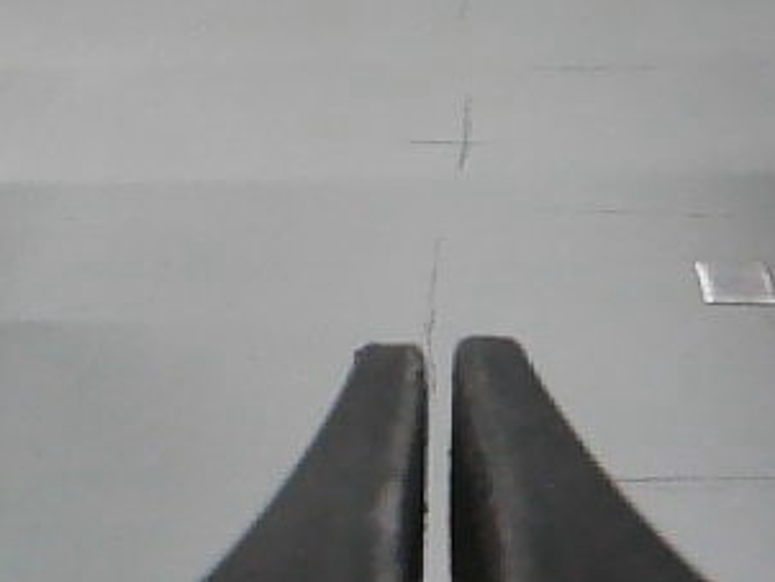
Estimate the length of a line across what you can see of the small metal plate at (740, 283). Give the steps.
Real size ~ 11.3 cm
Opposite edges: (699, 283), (773, 283)
Size in pixels = 773 - 699 = 74 px
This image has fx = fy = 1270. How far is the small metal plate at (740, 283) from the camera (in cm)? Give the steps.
Depth = focal length * real size / size in pixels = 1270 * 11.3 / 74 = 193.9 cm
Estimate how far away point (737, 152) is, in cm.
240.4
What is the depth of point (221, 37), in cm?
309.8
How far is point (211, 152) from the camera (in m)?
2.47
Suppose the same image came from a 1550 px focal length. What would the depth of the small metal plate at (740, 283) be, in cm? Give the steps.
Depth = focal length * real size / size in pixels = 1550 * 11.3 / 74 = 236.7 cm
